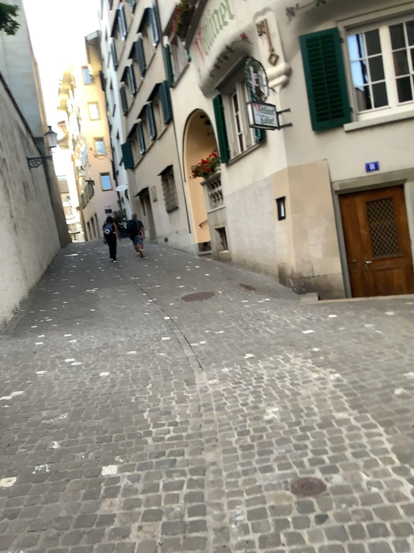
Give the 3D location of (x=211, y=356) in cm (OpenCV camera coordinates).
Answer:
(6, 90, 481)

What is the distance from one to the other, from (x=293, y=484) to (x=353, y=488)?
0.94 feet

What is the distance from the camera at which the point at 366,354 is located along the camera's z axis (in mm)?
4277

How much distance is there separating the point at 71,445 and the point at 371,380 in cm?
226

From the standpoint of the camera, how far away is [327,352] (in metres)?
4.48

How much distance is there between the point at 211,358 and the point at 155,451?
194cm

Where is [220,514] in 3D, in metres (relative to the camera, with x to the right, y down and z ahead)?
(0.07, 1.16, 2.18)

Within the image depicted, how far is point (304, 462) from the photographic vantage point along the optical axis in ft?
8.12

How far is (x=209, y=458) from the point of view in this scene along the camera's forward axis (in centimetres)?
269

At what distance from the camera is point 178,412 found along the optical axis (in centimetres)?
345

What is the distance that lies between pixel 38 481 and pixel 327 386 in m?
2.14

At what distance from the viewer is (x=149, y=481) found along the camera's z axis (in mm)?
2506

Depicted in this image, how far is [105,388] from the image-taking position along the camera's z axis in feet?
13.7

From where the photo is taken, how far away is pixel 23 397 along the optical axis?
13.5 feet

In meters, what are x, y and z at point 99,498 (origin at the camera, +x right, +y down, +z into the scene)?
(-0.56, 1.19, 2.38)

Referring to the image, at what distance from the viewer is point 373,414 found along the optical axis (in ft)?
9.61
